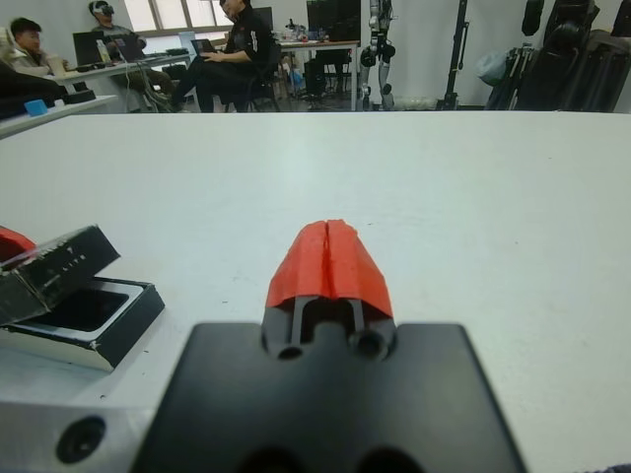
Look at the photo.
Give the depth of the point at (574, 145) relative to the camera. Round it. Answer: 0.41 metres
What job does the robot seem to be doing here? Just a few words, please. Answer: Opening or closing a small box
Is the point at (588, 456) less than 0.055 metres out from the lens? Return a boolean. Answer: false
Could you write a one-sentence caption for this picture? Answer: A gripper with red-covered fingertips hovers over a white table beside a partly open small box, with people sitting in the background.
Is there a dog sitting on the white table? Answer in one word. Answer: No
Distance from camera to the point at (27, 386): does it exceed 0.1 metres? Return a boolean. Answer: true
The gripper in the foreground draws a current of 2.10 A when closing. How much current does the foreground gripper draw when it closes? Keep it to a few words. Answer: 2.10 A
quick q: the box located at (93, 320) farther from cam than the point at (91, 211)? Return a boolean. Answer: false
